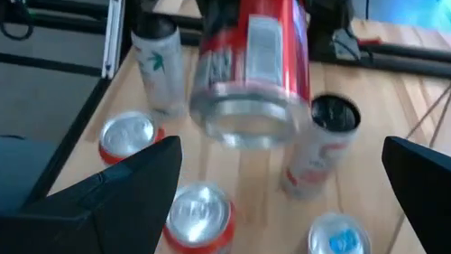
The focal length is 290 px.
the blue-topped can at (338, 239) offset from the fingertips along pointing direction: 0.086 m
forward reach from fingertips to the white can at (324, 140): 0.163 m
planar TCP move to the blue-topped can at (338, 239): Right: 0.051 m; down: 0.132 m
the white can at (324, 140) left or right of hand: Right
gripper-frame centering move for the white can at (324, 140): Right: 0.051 m; down: 0.083 m
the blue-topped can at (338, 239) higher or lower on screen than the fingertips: Lower
